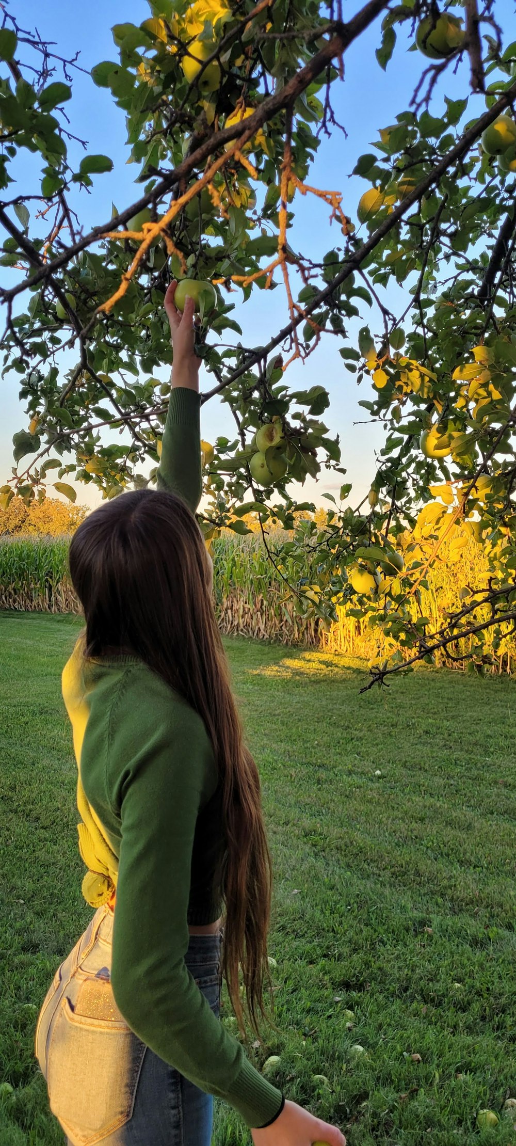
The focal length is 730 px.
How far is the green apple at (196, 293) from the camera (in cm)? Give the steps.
Edges: (174, 297), (216, 297)
Real size: about 6.4 cm
Size in pixels = 216 - 174 = 42 px
Distance = focal length * real size / size in pixels = 730 * 6.4 / 42 = 111.2 cm
